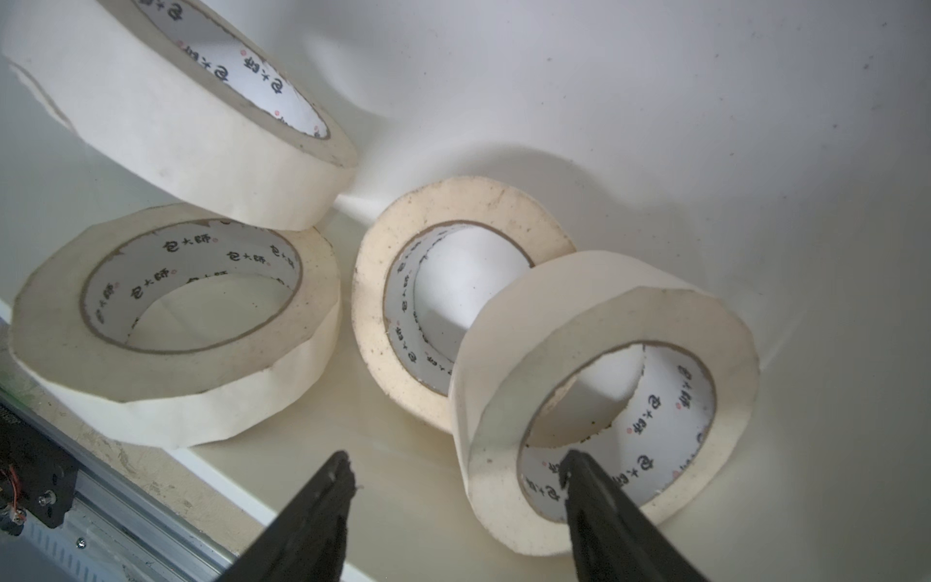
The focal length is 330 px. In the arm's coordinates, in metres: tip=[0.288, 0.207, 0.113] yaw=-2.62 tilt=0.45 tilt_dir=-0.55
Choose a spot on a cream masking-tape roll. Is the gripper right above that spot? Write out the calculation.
Cream masking-tape roll: pixel (150, 77)
Going straight down, the gripper lands at: (471, 452)
Error right in the image ≈ -0.094 m
Error up in the image ≈ 0.109 m
Image right, in the arm's axes = (cos(yaw), sin(yaw)) = (cos(-2.62), sin(-2.62)) = (-0.867, -0.498)
Image up, in the arm's axes = (-sin(yaw), cos(yaw)) = (0.498, -0.867)
Move = error right · image right + error up · image up = -0.094 · (-0.867, -0.498) + 0.109 · (0.498, -0.867) = (0.136, -0.048) m
New position = tip + move = (0.288, 0.207) + (0.136, -0.048) = (0.424, 0.159) m
Length of the move = √(0.136² + (-0.048)²) = 0.144 m
Lined up (within 0.02 m)? 0.144 ≥ 0.02, so no
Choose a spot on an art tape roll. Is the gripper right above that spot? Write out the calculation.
Art tape roll: pixel (593, 304)
Going straight down, the gripper lands at: (471, 452)
Error right in the image ≈ 0.036 m
Error up in the image ≈ 0.047 m
Image right, in the arm's axes = (cos(yaw), sin(yaw)) = (cos(-2.62), sin(-2.62)) = (-0.867, -0.498)
Image up, in the arm's axes = (-sin(yaw), cos(yaw)) = (0.498, -0.867)
Move = error right · image right + error up · image up = 0.036 · (-0.867, -0.498) + 0.047 · (0.498, -0.867) = (-0.008, -0.059) m
New position = tip + move = (0.288, 0.207) + (-0.008, -0.059) = (0.280, 0.148) m
Length of the move = √((-0.008)² + (-0.059)²) = 0.060 m
Lined up (within 0.02 m)? 0.060 ≥ 0.02, so no
